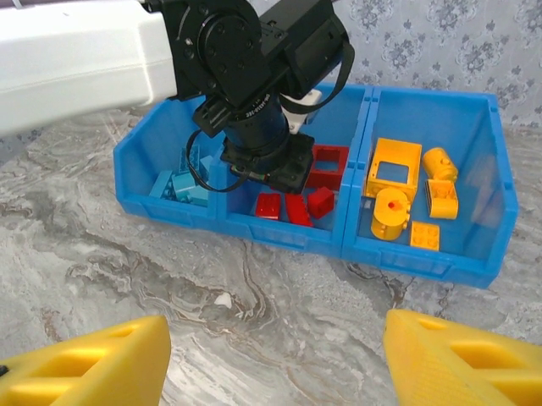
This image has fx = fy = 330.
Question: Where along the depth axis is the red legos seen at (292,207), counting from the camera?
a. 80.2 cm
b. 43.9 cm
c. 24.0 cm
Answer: b

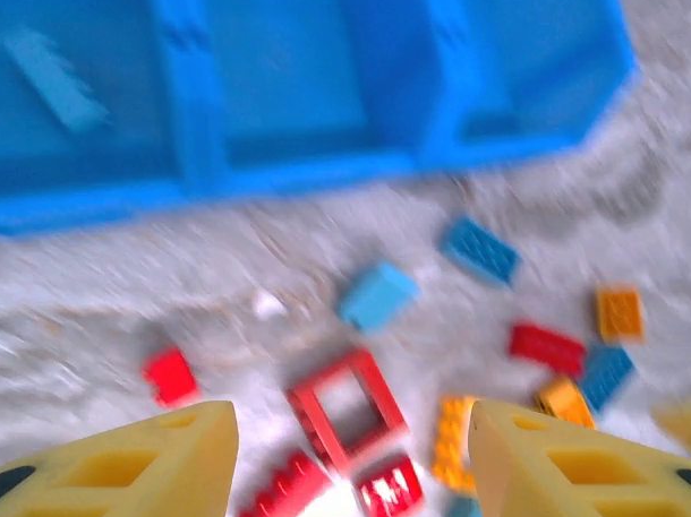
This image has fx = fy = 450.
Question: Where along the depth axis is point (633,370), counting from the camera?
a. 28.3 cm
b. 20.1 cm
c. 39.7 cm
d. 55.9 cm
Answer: c

